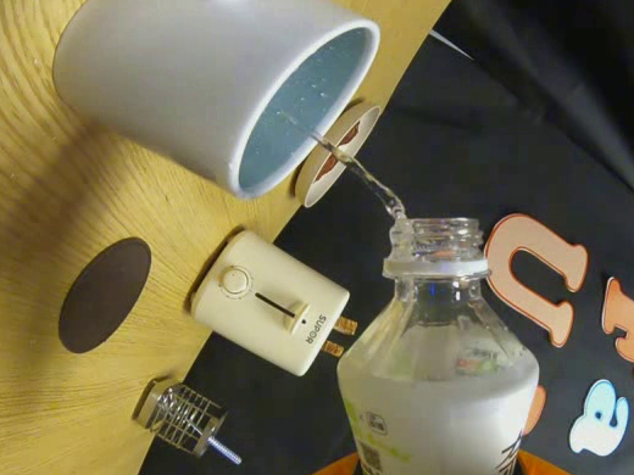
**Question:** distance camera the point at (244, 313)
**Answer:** I'd say 39.8 cm.

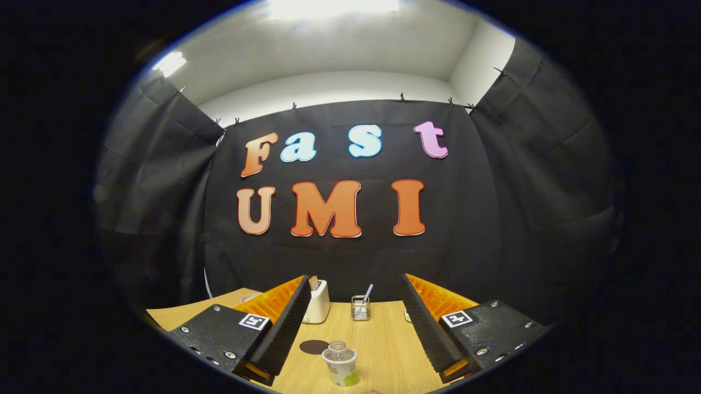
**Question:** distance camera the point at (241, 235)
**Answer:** I'd say 90.1 cm.

